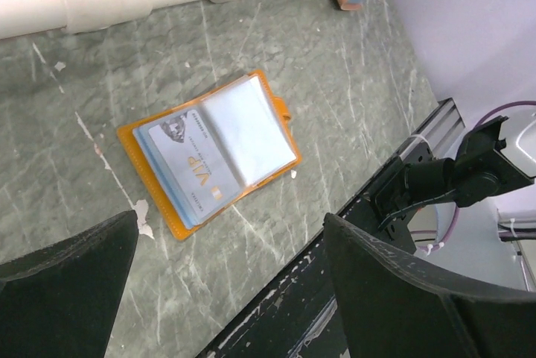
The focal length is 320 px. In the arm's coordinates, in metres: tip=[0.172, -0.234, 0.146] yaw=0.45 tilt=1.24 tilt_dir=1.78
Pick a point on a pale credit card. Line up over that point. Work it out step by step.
Pale credit card: pixel (183, 139)
Where the gripper would land: (139, 240)
Offset right in the image ≈ 0.024 m
Offset up in the image ≈ 0.085 m
Image right, in the arm's axes = (cos(yaw), sin(yaw)) = (cos(0.45), sin(0.45)) = (0.900, 0.435)
Image up, in the arm's axes = (-sin(yaw), cos(yaw)) = (-0.435, 0.900)
Move = offset right × image right + offset up × image up = 0.024 × (0.900, 0.435) + 0.085 × (-0.435, 0.900) = (-0.015, 0.087) m
Goal = tip + move = (0.172, -0.234) + (-0.015, 0.087) = (0.157, -0.147) m
Distance to move = √((-0.015)² + 0.087²) = 0.088 m
Lined up to begin with (within 0.02 m)? 0.088 ≥ 0.02, so no
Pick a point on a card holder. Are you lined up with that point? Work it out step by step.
Card holder: pixel (214, 147)
Where the gripper would land: (139, 240)
Offset right in the image ≈ 0.055 m
Offset up in the image ≈ 0.087 m
Image right, in the arm's axes = (cos(yaw), sin(yaw)) = (cos(0.45), sin(0.45)) = (0.900, 0.435)
Image up, in the arm's axes = (-sin(yaw), cos(yaw)) = (-0.435, 0.900)
Move = offset right × image right + offset up × image up = 0.055 × (0.900, 0.435) + 0.087 × (-0.435, 0.900) = (0.012, 0.102) m
Goal = tip + move = (0.172, -0.234) + (0.012, 0.102) = (0.184, -0.132) m
Distance to move = √(0.012² + 0.102²) = 0.103 m
Lined up (within 0.02 m)? 0.103 ≥ 0.02, so no
